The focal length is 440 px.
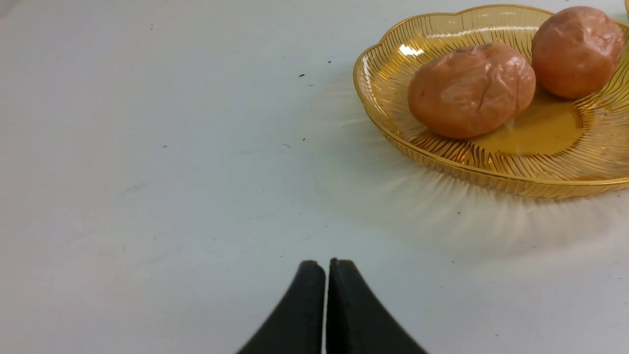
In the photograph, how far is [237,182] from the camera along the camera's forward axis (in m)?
0.33

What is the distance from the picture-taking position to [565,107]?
357 mm

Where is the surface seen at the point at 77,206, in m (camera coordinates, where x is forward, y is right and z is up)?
(0.318, -0.170, -0.017)

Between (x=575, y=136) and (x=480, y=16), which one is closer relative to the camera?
(x=575, y=136)

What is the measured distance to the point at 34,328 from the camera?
0.25 metres

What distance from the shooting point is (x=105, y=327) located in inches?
9.79

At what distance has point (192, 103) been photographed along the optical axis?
0.40 meters

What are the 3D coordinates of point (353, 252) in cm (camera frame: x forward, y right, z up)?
(27.5, 2.3, -4.3)

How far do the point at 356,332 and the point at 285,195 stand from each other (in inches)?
9.27

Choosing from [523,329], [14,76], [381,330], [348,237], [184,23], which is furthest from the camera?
[184,23]

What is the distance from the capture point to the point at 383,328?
82 mm

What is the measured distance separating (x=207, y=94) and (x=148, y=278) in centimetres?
19.9

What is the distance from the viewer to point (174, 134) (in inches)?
14.64

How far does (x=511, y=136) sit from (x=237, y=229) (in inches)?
8.39

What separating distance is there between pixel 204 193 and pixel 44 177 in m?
0.13

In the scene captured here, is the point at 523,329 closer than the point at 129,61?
Yes

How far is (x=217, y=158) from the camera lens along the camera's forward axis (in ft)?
1.14

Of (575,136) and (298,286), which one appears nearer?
(298,286)

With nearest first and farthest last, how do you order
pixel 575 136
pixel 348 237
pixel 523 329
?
1. pixel 523 329
2. pixel 348 237
3. pixel 575 136

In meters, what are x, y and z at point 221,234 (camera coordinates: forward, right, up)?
(0.291, -0.062, -0.034)

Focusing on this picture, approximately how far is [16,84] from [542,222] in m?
0.49

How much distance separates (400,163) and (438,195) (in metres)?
0.04

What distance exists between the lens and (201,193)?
1.050 feet
